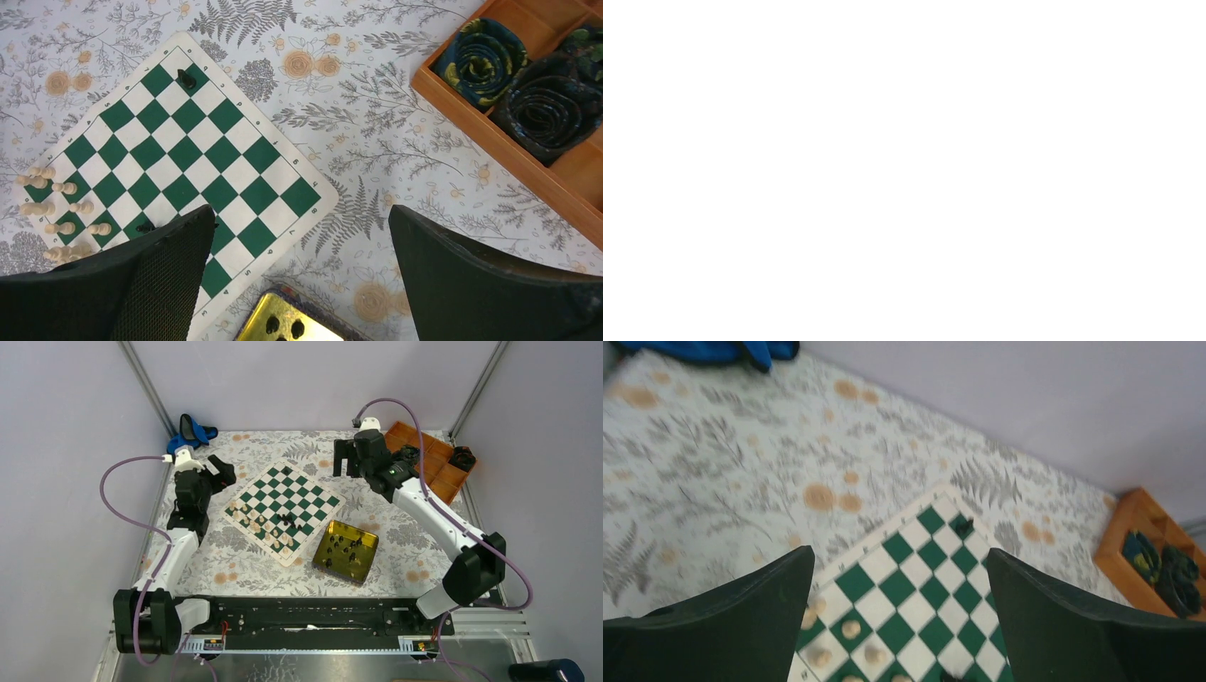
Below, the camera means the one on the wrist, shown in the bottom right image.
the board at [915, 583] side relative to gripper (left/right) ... right
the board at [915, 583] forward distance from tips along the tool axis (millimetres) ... 102
